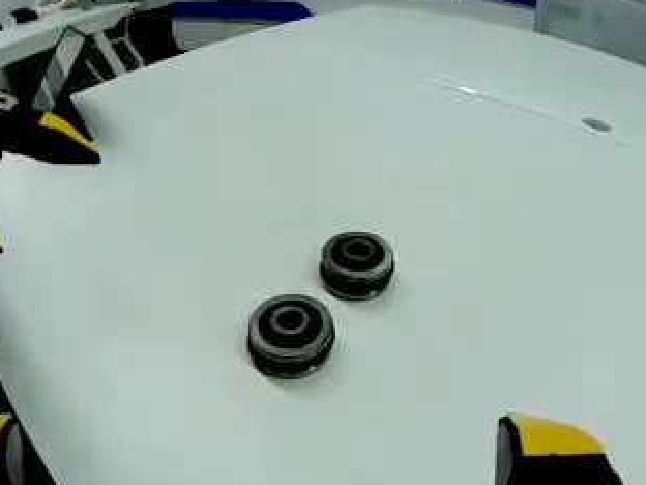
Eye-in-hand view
What's the 3D distance the spot at pixel x=324, y=365 to the spot at pixel x=547, y=328 in mm? Number only. 132
Distance of the spot at pixel x=564, y=23 from the lens in mm? Number only. 872
whether the spot at pixel x=386, y=287 is farther from the viewer than the spot at pixel x=324, y=365
True or false? True.
Of the spot at pixel x=261, y=363 and the spot at pixel x=195, y=311, which lies nearer to the camera? spot at pixel x=261, y=363
Estimate the camera's range to the spot at pixel x=547, y=328. Report lengths in mm. Number only. 229
